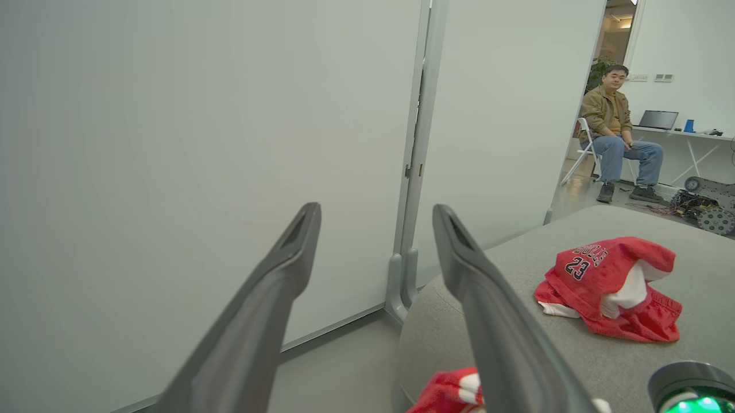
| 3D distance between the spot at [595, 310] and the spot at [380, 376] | 503 millimetres |
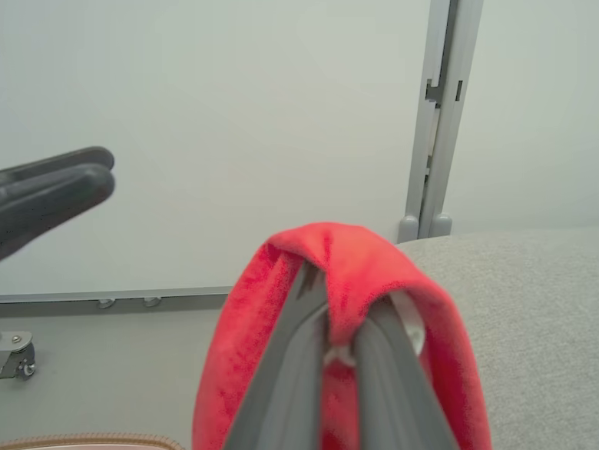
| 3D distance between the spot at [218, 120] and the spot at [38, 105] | 282 millimetres |
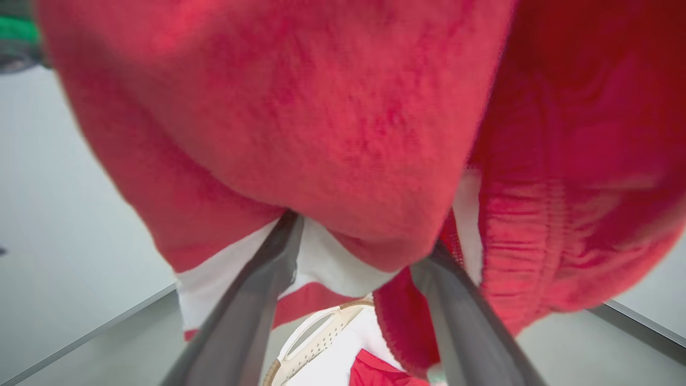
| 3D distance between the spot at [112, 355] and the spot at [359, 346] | 493 millimetres |
